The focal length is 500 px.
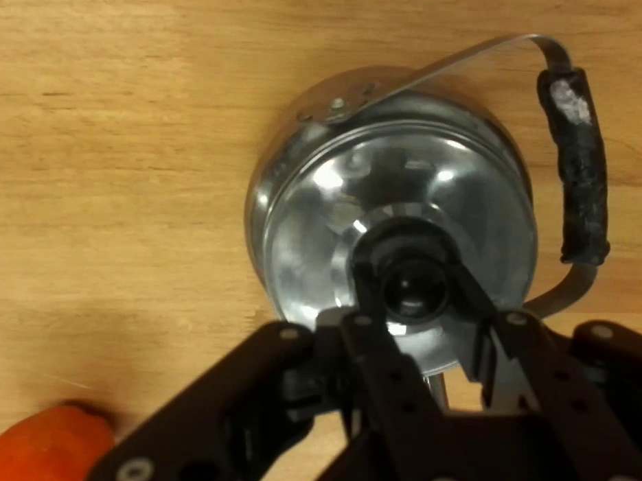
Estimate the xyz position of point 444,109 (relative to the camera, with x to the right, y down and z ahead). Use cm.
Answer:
(4.0, -4.3, 16.5)

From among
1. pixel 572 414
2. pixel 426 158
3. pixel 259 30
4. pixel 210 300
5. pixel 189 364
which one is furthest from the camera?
pixel 189 364

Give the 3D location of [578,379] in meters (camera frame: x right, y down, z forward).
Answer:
(0.049, 0.027, 0.096)

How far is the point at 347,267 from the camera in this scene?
0.563 ft

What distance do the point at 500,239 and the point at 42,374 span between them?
27.6 centimetres

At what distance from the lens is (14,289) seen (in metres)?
0.276

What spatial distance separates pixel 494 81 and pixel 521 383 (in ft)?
0.543

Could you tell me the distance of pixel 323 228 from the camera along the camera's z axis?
17.1 cm

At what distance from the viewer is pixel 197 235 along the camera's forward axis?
0.861 feet

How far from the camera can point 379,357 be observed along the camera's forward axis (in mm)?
103

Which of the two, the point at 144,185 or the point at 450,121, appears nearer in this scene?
the point at 450,121

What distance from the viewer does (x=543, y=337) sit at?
0.389 feet

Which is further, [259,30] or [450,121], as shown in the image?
[259,30]

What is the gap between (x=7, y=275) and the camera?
272 millimetres

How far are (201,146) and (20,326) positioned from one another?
15.5 cm

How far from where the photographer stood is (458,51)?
21.8cm

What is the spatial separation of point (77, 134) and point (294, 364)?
18.2 centimetres

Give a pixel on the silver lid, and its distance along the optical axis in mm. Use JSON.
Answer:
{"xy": [310, 256], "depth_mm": 174}
